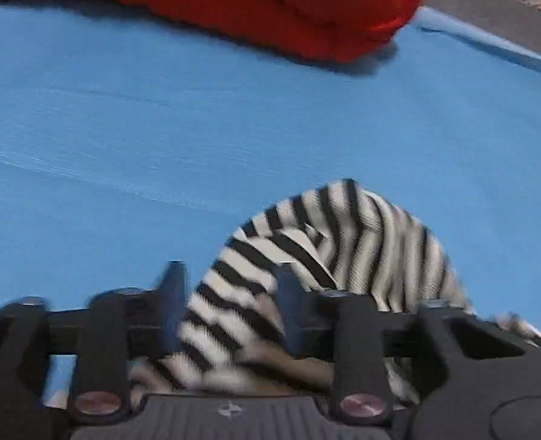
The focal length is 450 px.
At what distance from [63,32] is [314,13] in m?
0.20

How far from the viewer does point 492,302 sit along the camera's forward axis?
28.4 cm

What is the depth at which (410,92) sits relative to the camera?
1.305 feet

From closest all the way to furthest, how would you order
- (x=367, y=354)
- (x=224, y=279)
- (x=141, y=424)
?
(x=141, y=424)
(x=367, y=354)
(x=224, y=279)

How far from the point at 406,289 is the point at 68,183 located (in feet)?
0.65

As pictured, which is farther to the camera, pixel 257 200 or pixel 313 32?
pixel 313 32

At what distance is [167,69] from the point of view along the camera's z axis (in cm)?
31.8

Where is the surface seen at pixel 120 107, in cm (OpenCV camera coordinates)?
(-10.1, -7.5, 28.3)

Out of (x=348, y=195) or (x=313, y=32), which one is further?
(x=313, y=32)

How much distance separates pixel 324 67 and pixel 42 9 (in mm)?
254

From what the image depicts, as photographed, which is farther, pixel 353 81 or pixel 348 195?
pixel 353 81

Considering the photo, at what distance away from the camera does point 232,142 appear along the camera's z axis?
0.30 metres

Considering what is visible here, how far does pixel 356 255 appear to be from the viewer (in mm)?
236

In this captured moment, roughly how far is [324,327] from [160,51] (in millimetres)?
293

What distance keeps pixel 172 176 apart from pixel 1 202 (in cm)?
10.4

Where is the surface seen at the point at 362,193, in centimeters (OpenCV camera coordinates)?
(5.3, -1.5, 25.5)

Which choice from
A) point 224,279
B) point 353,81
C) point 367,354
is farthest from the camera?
point 353,81

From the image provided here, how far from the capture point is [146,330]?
92 mm

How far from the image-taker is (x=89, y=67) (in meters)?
0.29

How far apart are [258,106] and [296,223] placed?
0.11 meters

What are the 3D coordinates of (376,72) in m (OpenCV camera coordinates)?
(0.102, -0.136, 0.399)

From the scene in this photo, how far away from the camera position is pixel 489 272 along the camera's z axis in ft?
0.98

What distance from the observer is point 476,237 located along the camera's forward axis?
0.32 m
